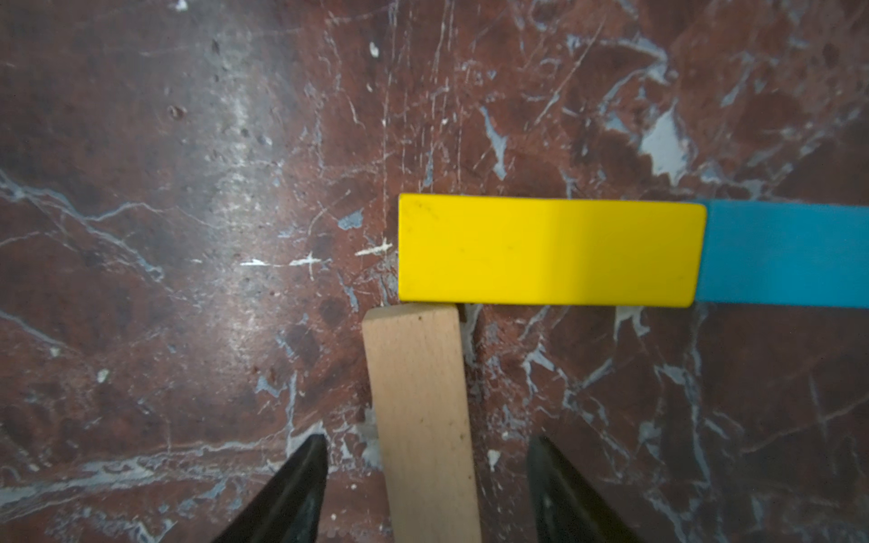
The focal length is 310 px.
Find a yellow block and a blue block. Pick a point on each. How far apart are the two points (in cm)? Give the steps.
Yellow block: pixel (484, 250), depth: about 9.1 cm
Blue block: pixel (783, 253), depth: about 9.3 cm
Difference across the image: about 9.1 cm
Depth difference = 9.3 - 9.1 = 0.2 cm
Straight-line distance = sqrt(difference across the image^2 + depth difference^2) = sqrt(9.1^2 + 0.2^2) = 9.1 cm
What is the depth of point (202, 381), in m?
0.110
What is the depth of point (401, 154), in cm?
10.0
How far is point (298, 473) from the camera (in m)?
0.076
